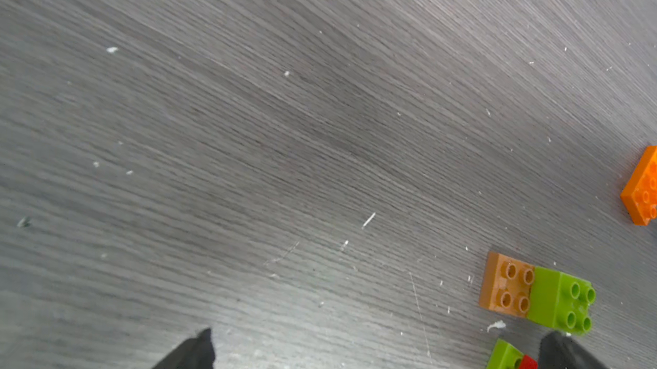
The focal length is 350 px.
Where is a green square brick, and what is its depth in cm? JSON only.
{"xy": [563, 297], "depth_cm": 21.3}
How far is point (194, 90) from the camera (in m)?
0.152
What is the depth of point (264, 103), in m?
0.165
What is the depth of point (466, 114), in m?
0.224
